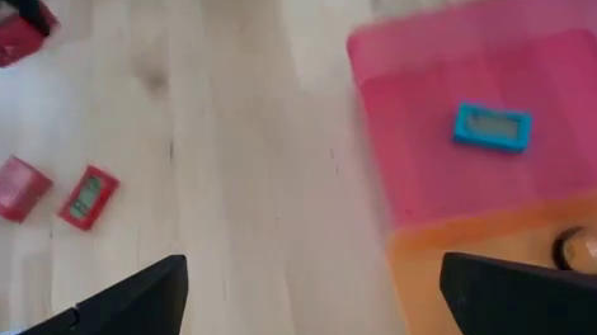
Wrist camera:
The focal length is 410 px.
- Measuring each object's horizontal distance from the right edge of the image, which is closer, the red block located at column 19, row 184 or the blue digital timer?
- the blue digital timer
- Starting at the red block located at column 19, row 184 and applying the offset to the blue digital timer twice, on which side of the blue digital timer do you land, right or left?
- right
